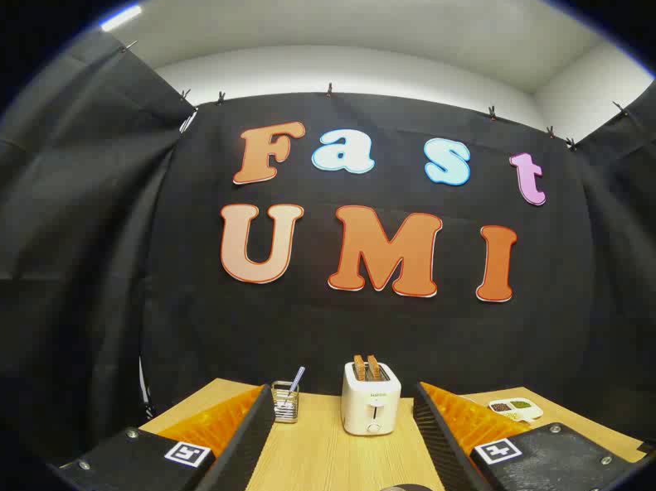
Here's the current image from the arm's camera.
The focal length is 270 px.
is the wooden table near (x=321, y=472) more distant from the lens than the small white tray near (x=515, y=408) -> no
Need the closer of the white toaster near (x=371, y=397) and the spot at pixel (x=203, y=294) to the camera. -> the white toaster near (x=371, y=397)
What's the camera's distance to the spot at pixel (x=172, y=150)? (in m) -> 1.033m
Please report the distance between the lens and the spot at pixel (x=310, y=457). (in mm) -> 376mm
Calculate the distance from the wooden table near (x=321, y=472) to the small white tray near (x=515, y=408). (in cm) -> 62.6cm
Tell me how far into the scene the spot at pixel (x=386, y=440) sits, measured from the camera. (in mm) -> 450mm
